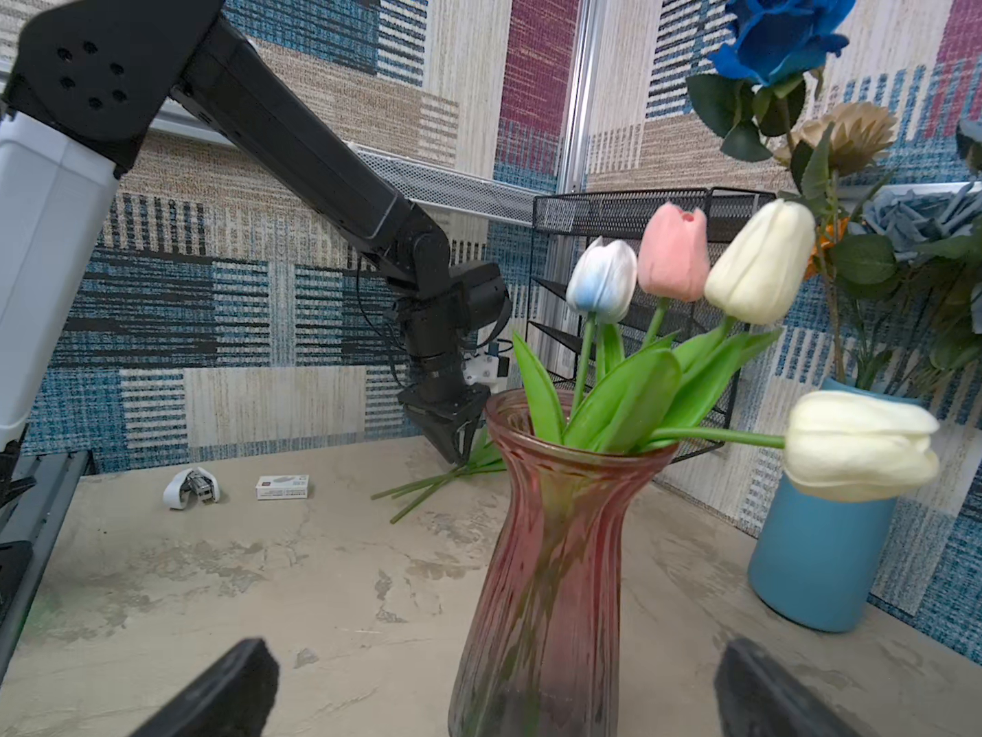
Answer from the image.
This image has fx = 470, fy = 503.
Q1. Suppose a calibration error shifted a marker from the white tulip at (858, 453) to the pink vase at (533, 711). In which direction is the shift, left or right?
[1] left
[2] right
A1. [1]

Q2. Viewing this photo upside down, on which side of the pink vase at (533, 711) does the white tulip at (858, 453) appear: left or right?
[1] right
[2] left
A2. [2]

Q3. If the robot must leave behind whichever item appears nearer the bottom of the photo, which of the pink vase at (533, 711) or the white tulip at (858, 453) does it take?
[1] the white tulip
[2] the pink vase
A3. [1]

